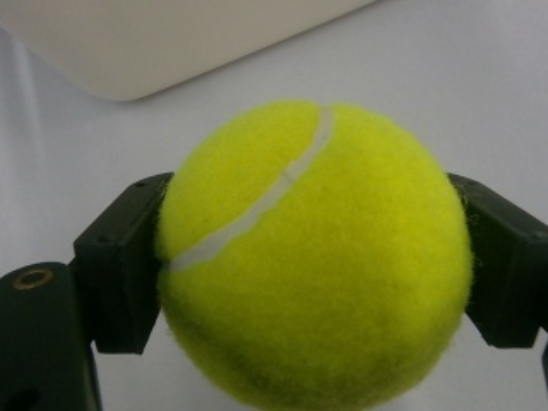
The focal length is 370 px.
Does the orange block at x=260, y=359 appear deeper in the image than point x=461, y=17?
Orange block not visible.
Not the pixel distance, the real one: how far is point x=506, y=211 from the ball at x=315, y=257? Roughly is fine.
5 cm.
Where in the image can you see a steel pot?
No steel pot in view.
